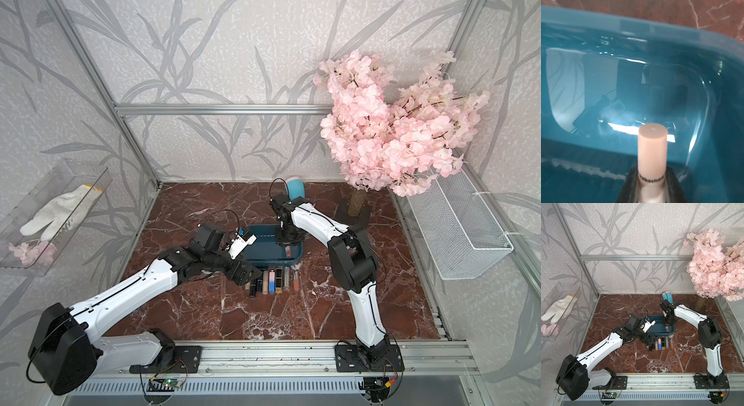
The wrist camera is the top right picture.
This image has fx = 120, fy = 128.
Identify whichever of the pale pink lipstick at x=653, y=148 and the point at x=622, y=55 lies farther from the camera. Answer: The point at x=622, y=55
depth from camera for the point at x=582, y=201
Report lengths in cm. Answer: Approx. 13.6 cm
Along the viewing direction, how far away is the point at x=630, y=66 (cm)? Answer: Approx. 11.5 cm
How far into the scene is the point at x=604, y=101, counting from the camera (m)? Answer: Approx. 0.132 m
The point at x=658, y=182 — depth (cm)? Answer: Approx. 7.5 cm
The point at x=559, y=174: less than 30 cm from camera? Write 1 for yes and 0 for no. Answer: 1
